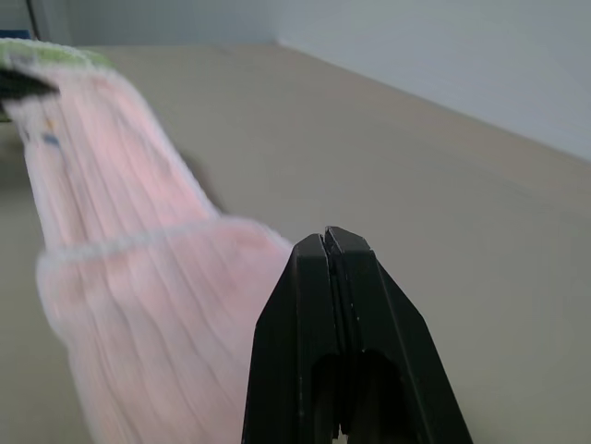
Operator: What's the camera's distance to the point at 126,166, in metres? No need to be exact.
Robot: Looks like 0.31 m.
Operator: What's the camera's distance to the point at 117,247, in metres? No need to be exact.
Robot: Looks like 0.23 m.
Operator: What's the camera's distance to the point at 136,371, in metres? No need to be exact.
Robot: Looks like 0.17 m.
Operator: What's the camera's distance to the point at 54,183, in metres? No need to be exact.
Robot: Looks like 0.28 m.
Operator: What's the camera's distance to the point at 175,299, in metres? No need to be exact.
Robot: Looks like 0.20 m.
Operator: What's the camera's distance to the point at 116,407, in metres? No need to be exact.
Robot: Looks like 0.16 m.
